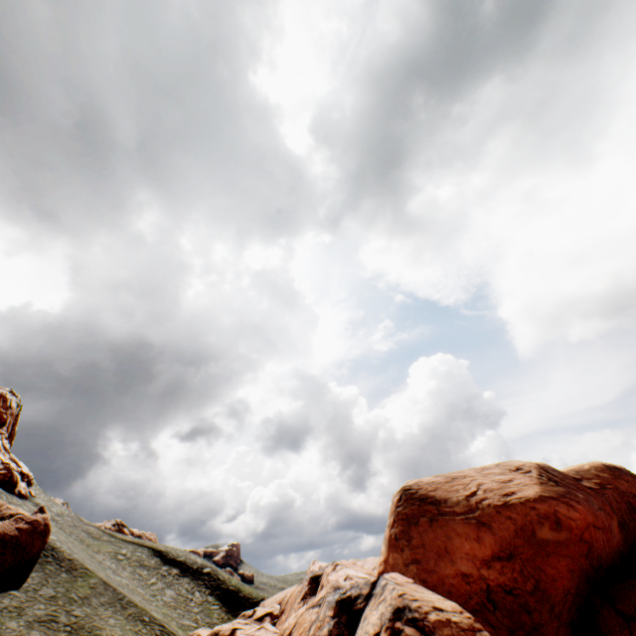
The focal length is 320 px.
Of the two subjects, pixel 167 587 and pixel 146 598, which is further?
pixel 167 587

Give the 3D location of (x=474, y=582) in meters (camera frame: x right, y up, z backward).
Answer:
(7.17, -12.13, -14.57)

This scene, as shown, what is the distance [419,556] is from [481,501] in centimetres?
427

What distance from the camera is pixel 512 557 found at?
49.5 ft

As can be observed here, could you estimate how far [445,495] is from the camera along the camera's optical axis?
1781 centimetres

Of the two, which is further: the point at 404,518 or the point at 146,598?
the point at 146,598

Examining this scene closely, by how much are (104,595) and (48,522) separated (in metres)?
8.58

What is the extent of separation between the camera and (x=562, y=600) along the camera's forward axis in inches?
560

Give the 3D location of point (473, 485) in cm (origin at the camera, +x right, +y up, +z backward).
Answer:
(897, -966, -1834)

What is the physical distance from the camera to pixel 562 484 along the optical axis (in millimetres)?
18312

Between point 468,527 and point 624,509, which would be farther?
point 624,509

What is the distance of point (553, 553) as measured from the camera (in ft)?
49.1

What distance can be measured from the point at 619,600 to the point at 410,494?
30.0 ft

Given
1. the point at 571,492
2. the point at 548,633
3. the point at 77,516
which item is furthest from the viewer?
the point at 77,516

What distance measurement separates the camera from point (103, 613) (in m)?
25.0

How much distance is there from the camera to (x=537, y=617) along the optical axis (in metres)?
14.0

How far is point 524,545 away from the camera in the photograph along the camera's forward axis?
1510 cm

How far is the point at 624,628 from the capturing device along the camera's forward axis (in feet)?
40.9

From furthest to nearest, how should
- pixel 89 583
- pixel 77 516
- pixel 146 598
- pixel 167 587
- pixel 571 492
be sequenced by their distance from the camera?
pixel 77 516 → pixel 167 587 → pixel 146 598 → pixel 89 583 → pixel 571 492

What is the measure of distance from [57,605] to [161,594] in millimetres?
22079

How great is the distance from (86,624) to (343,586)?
2059 cm

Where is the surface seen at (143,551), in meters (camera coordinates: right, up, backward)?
(-26.67, -35.63, -48.62)

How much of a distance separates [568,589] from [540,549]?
176 centimetres
